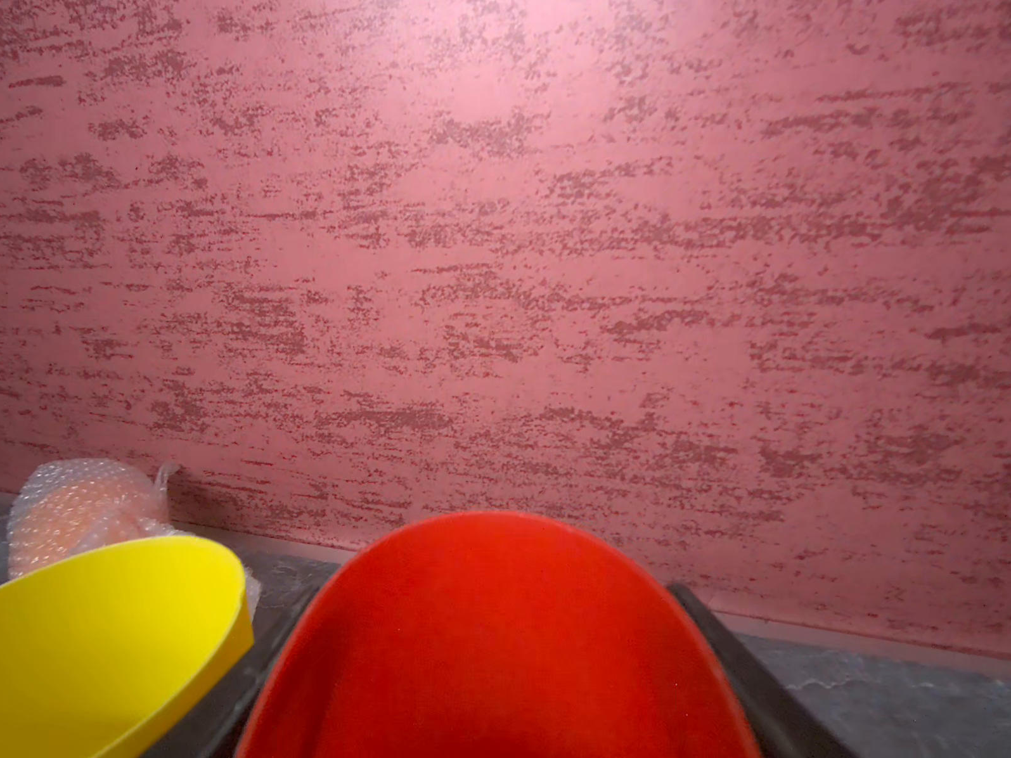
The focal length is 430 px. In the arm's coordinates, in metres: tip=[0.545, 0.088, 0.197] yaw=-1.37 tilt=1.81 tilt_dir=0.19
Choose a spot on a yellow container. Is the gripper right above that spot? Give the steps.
Yellow container: pixel (74, 661)
Spot straight below the gripper: (489, 615)
Error right in the image ~ -0.134 m
Error up in the image ~ 0.030 m, ignoring height (the point only appears below the landing spot because of the viewpoint)
Image right, in the arm's axes = (cos(yaw), sin(yaw)) = (cos(-1.37), sin(-1.37)) = (0.199, -0.980)
Image up, in the arm's axes = (-sin(yaw), cos(yaw)) = (0.980, 0.199)
Move = error right * image right + error up * image up = -0.134 * (0.199, -0.980) + 0.030 * (0.980, 0.199) = (0.003, 0.137) m
Goal = tip + move = (0.545, 0.088) + (0.003, 0.137) = (0.548, 0.225) m
Length of the move = sqrt(0.003**2 + 0.137**2) = 0.137 m
Lined up (within 0.02 m)? 0.137 >= 0.02, so no
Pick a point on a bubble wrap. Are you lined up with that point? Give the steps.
Bubble wrap: pixel (87, 502)
Spot straight below the gripper: (489, 615)
Error right in the image ~ -0.297 m
Error up in the image ~ 0.200 m
Image right, in the arm's axes = (cos(yaw), sin(yaw)) = (cos(-1.37), sin(-1.37)) = (0.199, -0.980)
Image up, in the arm's axes = (-sin(yaw), cos(yaw)) = (0.980, 0.199)
Move = error right * image right + error up * image up = -0.297 * (0.199, -0.980) + 0.200 * (0.980, 0.199) = (0.137, 0.331) m
Goal = tip + move = (0.545, 0.088) + (0.137, 0.331) = (0.682, 0.419) m
Length of the move = sqrt(0.137**2 + 0.331**2) = 0.358 m
Lined up (within 0.02 m)? 0.358 >= 0.02, so no
